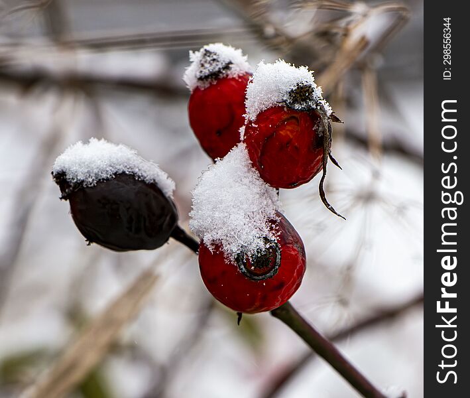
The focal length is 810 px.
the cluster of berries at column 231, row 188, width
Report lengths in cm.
3.3 cm.
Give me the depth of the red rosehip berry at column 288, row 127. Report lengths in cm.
9.4 cm.
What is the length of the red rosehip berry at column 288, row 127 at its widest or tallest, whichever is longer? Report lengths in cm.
1.9 cm.
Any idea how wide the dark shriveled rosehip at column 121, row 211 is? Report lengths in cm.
0.9 cm.
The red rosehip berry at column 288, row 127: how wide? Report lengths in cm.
1.1 cm.
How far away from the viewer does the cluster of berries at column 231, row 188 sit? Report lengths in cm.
9.6 cm.
